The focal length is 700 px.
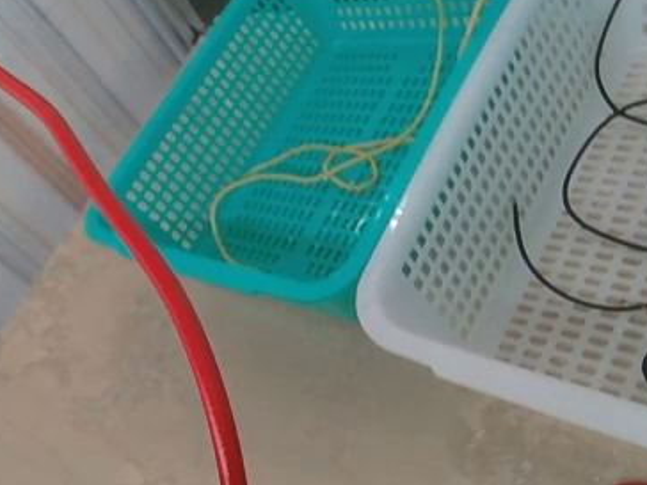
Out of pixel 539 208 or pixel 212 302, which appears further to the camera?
pixel 212 302

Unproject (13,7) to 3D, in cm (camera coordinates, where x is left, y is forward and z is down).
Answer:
(32.5, 71.3, -24.6)

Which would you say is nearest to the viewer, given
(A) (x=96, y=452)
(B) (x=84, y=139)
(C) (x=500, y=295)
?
(C) (x=500, y=295)

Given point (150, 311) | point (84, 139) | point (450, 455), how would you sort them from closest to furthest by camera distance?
1. point (450, 455)
2. point (150, 311)
3. point (84, 139)

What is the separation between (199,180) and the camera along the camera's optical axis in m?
0.614

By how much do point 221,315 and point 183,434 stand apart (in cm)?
10.4

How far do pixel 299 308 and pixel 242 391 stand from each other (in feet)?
0.254

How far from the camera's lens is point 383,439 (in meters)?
0.451

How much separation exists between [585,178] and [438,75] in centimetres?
15.8

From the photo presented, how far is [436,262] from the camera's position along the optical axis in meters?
0.425

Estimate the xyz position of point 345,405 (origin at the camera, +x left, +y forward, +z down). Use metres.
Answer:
(-0.014, 0.475, 0.111)

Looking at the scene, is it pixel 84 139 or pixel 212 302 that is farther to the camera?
pixel 84 139

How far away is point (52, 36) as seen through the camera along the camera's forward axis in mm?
756

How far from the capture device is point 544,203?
490 mm

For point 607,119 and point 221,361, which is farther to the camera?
point 221,361

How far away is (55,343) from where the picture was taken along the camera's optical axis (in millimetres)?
636

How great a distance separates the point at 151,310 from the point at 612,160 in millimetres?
379

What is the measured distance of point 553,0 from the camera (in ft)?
1.615

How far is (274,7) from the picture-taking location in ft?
2.170

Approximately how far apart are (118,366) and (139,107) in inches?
15.68

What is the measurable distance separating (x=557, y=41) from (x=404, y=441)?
0.285 m

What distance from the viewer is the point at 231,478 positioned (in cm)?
8.3

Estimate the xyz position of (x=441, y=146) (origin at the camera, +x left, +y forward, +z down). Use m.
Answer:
(-0.068, 0.429, -0.056)
